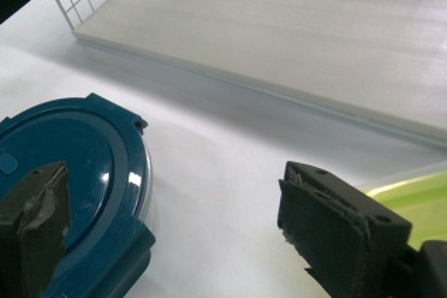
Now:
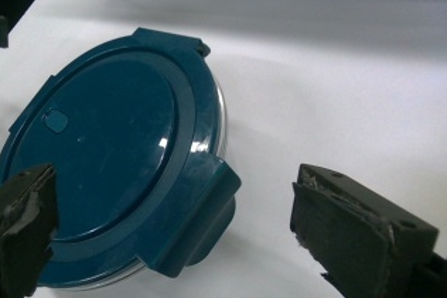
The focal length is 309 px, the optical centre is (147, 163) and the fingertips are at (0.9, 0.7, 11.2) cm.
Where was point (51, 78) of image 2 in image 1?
[6, 119]
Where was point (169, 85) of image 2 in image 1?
[109, 151]
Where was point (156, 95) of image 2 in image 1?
[98, 157]
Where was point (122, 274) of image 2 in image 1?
out of view
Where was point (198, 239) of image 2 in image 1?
[116, 284]
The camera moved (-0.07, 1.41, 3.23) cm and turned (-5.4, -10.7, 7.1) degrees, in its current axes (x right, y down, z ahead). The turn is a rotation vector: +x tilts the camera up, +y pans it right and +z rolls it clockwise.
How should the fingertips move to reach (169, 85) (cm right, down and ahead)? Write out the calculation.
Match in image 1: (109, 151)
Lens distortion: small
Corrected for the turn = (109, 151) rotated by (5.4, 10.7, -7.1) degrees = (164, 123)
Shift in y = 123 - 85 = 38 px
Pixels from centre = 123 - 163 = -40 px
Depth = (focal length * move down - pixels from centre * move ahead) / shift = (309 * 1.41 - (-40) * 3.23) / 38 = (435.69 - (-129.2)) / 38 = 564.89 / 38 = 14.9 cm
Right of the camera = (x - centre x) * depth / focal length = (169 - 147) * 14.9 / 309 = 1.1 cm
Down from the camera = (y - centre y) * depth / focal length = (85 - 163) * 14.9 / 309 = -3.8 cm
Offset = (right, down, depth) - fingertips = (1.1, -3.8, 14.9) - (0.9, 0.7, 11.2) = (0.2, -4.5, 3.7) cm
Would the fingertips close on that exact spot? no
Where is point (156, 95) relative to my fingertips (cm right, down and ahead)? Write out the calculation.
Match in image 1: (98, 157)
Lens distortion: small
Corrected for the turn = (98, 157) rotated by (5.4, 10.7, -7.1) degrees = (154, 130)
Shift in y = 130 - 95 = 35 px
Pixels from centre = 130 - 163 = -33 px
Depth = (focal length * move down - pixels from centre * move ahead) / shift = (309 * 1.41 - (-33) * 3.23) / 35 = (435.69 - (-106.59)) / 35 = 542.28 / 35 = 15.5 cm
Right of the camera = (x - centre x) * depth / focal length = (156 - 147) * 15.5 / 309 = 0.5 cm
Down from the camera = (y - centre y) * depth / focal length = (95 - 163) * 15.5 / 309 = -3.4 cm
Offset = (right, down, depth) - fingertips = (0.5, -3.4, 15.5) - (0.9, 0.7, 11.2) = (-0.4, -4.1, 4.3) cm
Would the fingertips close on that exact spot? no
